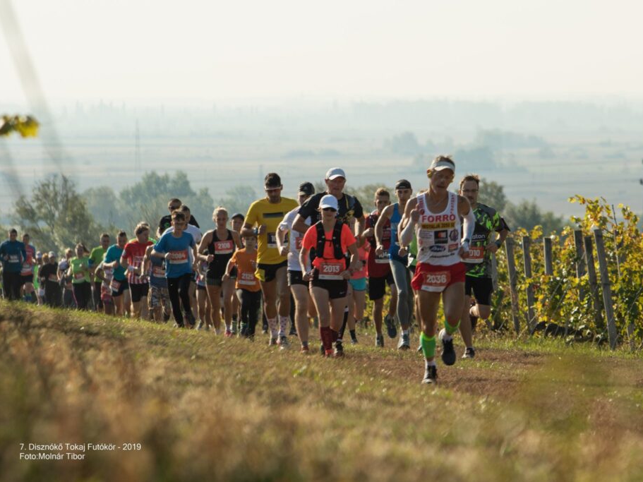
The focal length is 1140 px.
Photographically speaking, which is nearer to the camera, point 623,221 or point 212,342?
point 212,342

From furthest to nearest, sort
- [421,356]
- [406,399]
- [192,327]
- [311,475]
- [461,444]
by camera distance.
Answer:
[192,327] → [421,356] → [406,399] → [461,444] → [311,475]

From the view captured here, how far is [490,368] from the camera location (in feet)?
43.6

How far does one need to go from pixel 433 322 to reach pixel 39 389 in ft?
20.7

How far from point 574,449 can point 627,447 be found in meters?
1.09

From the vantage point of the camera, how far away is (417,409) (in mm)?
8226

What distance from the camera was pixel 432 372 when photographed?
448 inches

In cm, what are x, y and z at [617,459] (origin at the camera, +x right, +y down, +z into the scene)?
(166, 122, 639)

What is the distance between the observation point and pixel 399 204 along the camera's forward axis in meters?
15.9

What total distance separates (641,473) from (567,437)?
0.44 metres

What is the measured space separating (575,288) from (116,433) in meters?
15.2

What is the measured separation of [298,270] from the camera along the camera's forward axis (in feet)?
46.5

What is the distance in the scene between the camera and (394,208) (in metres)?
15.8

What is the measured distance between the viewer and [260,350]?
1317cm

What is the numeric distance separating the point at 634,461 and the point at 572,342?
1178 centimetres

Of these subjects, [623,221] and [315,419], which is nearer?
[315,419]

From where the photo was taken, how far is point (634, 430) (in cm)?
915

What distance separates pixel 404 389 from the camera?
391 inches

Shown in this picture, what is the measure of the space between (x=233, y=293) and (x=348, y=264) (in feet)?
19.2

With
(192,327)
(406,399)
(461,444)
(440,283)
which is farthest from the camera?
(192,327)

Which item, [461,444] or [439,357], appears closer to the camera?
[461,444]

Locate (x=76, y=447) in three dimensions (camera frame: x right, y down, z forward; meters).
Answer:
(-1.02, 0.85, 4.76)

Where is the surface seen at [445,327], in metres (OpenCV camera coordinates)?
(1.30, 0.90, 11.99)
